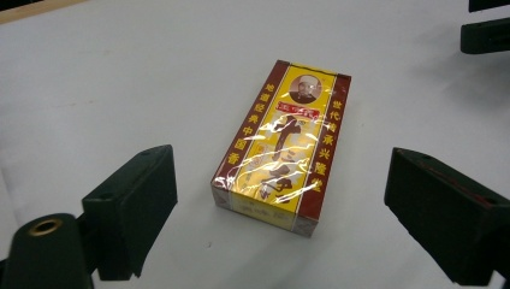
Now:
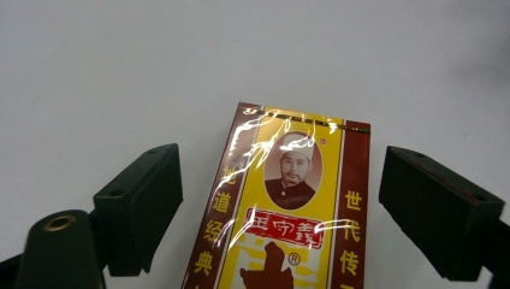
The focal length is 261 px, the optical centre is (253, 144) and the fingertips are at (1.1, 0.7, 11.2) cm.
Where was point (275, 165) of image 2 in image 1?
[295, 86]
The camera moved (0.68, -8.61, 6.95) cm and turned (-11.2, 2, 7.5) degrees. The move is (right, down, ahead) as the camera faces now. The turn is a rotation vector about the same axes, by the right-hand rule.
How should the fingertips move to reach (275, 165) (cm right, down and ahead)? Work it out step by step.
In image 1: (295, 86)
Lens distortion: small
Without the rotation = (295, 86) rotated by (11.2, -2, -7.5) degrees = (276, 25)
Shift in y = 25 − 165 = -140 px
Pixels from centre = 25 − 144 = -119 px
Depth = (focal length × move down − pixels from centre × move ahead) ÷ shift = (261 × (-8.61) − (-119) × 6.95) ÷ (-140) = (-2247.21 − (-827.05)) ÷ (-140) = -1420.16 ÷ (-140) = 10.1 cm
Right of the camera = (x − centre x) × depth ÷ focal length = (275 − 253) × 10.1 ÷ 261 = 0.9 cm
Down from the camera = (y − centre y) × depth ÷ focal length = (165 − 144) × 10.1 ÷ 261 = 0.8 cm
Offset = (right, down, depth) − fingertips = (0.9, 0.8, 10.1) − (1.1, 0.7, 11.2) = (-0.2, 0.1, -1.1) cm
Would the fingertips close on that exact spot? yes
